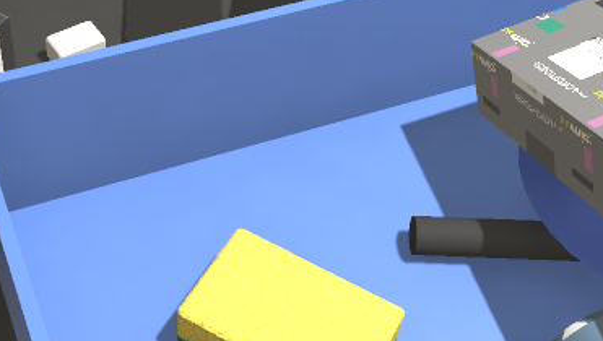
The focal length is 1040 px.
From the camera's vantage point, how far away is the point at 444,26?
2.346 ft

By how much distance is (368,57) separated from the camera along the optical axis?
27.72 inches

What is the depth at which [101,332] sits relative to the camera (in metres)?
0.61

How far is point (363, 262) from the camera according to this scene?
26.26 inches

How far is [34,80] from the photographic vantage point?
1.927 feet

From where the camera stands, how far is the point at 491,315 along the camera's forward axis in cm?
65.1

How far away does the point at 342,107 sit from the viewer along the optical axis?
733 mm

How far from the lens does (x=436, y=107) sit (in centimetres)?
76.2

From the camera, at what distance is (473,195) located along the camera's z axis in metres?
0.71
